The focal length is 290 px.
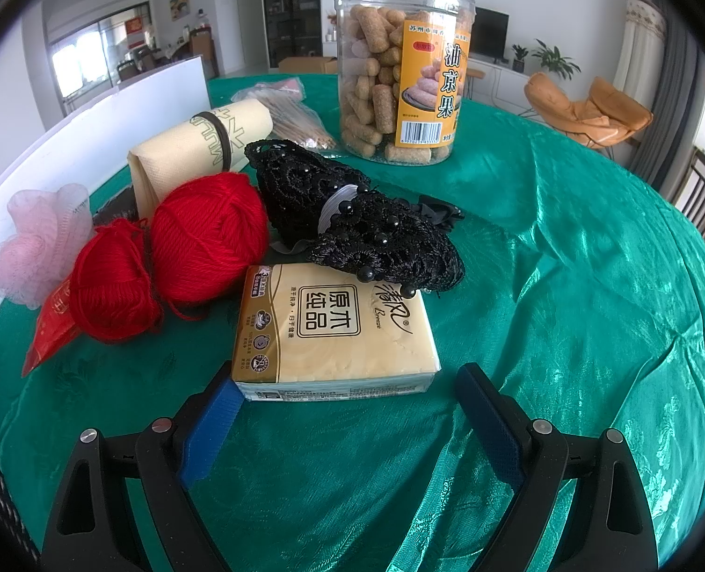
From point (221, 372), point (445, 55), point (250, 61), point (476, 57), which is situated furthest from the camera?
point (250, 61)

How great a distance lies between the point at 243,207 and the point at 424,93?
151 mm

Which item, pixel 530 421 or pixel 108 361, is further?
pixel 108 361

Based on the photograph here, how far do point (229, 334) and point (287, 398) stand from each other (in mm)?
45

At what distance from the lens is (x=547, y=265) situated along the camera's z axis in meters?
0.152

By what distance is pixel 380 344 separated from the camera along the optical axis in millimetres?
98

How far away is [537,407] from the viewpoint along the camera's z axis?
0.102 metres

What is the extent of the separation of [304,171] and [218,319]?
82 mm

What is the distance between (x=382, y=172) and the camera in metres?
0.208

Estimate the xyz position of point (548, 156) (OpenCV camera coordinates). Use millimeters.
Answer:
(231, -152, 258)

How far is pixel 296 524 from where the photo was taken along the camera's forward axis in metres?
0.077

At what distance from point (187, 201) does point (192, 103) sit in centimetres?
34.7

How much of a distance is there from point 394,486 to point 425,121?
0.725 feet

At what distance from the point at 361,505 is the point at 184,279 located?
113mm

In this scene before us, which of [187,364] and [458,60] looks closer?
[187,364]

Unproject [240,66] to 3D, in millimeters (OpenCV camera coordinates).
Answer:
(-1515, -3011, 2888)

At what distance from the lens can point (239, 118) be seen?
6.31 inches

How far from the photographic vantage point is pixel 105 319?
0.305 feet

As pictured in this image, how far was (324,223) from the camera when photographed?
122mm

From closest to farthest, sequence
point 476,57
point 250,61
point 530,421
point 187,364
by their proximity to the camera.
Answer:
point 530,421
point 187,364
point 476,57
point 250,61

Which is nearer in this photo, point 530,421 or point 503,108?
point 530,421

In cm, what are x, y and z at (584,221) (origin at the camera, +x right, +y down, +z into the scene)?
(20.0, -5.5, 18.5)

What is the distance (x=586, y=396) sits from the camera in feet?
0.332
